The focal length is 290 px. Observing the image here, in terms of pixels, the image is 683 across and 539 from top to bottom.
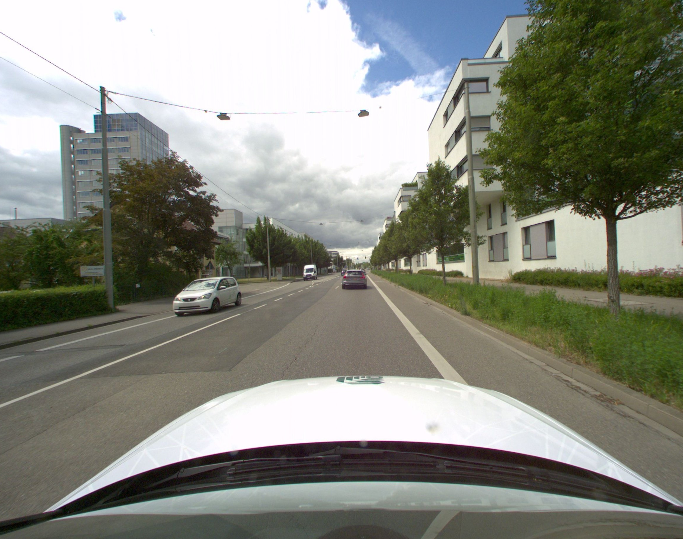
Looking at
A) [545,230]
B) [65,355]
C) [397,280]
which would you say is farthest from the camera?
[397,280]

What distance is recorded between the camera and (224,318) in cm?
979

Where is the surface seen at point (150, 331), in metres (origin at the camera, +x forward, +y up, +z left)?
(8.48, -1.75, 5.43)

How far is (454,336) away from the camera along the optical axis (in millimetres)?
6130

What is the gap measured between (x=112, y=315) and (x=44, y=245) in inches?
728

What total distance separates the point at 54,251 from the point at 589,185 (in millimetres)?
31760

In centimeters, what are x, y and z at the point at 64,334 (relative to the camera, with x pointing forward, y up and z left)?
(936, -200, 857)

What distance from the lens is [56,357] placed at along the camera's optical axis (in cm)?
613

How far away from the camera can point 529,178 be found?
5431mm

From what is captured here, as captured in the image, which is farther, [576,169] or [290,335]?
[290,335]

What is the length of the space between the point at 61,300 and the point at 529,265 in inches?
985

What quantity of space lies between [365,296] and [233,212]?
70902 mm

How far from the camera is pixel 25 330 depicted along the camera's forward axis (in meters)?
9.70

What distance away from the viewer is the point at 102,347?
6799mm

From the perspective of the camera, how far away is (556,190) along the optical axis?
18.7 ft

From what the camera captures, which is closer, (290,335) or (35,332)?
(290,335)

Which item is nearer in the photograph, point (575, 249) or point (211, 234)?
point (575, 249)

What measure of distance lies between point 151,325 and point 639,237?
751 inches

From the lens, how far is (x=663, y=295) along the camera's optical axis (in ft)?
29.9

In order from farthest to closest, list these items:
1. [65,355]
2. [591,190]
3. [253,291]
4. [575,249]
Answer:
[253,291], [575,249], [65,355], [591,190]

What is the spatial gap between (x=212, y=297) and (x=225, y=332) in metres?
5.42

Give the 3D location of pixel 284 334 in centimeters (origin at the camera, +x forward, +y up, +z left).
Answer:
(684, -152, 133)

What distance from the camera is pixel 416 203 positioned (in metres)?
16.7
